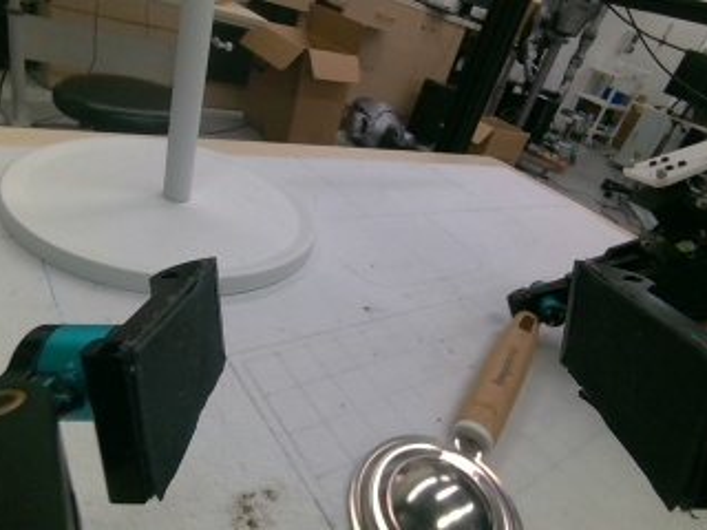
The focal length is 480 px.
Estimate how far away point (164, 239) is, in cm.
29.7
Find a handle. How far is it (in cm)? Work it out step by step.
Position in the image: (482, 414)
Edge pixels: (482, 370), (518, 388)
Span in pixels = √((518 - 482)² + (388 - 370)²) = 40 px
True span ≈ 2.1 cm
Distance from the camera = focal length · true span / span in pixels = 480 · 2.1 / 40 = 25.2 cm
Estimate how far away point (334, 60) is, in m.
2.168
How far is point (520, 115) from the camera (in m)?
3.520
